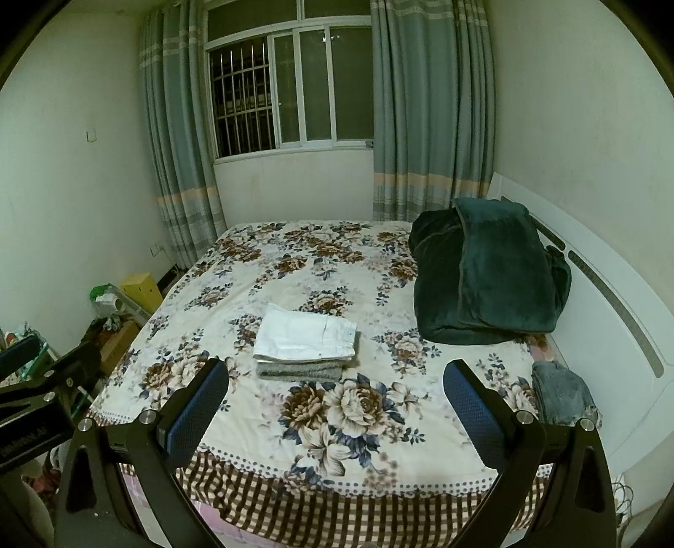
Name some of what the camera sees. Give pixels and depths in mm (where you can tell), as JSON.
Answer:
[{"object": "folded grey garment", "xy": [298, 372], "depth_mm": 798}, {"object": "white headboard", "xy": [598, 303]}, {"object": "flowered bed", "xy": [442, 421], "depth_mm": 650}, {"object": "dark green blanket", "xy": [488, 270], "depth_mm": 848}]

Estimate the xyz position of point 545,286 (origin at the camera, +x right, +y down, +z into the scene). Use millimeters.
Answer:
(812, 3, 767)

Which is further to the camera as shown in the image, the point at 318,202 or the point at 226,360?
the point at 318,202

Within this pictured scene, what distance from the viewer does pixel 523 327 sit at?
0.759 m

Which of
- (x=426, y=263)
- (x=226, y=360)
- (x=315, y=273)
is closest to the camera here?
(x=226, y=360)

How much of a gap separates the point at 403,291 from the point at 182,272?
229.8cm

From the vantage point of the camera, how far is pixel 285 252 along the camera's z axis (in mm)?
1484

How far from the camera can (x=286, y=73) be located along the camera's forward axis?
1.536 m

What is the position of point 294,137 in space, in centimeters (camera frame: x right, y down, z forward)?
(-34.9, -122.4, 187.3)

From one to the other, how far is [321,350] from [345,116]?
1.763m

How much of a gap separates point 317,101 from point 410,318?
5.730 feet

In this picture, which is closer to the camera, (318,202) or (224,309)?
(224,309)

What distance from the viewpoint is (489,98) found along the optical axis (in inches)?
49.38

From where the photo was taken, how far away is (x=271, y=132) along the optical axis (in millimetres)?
1908

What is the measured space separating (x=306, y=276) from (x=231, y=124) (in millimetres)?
1760

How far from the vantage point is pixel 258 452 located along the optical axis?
58.6 cm

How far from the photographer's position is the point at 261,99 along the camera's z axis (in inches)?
68.66

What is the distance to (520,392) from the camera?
0.685 metres
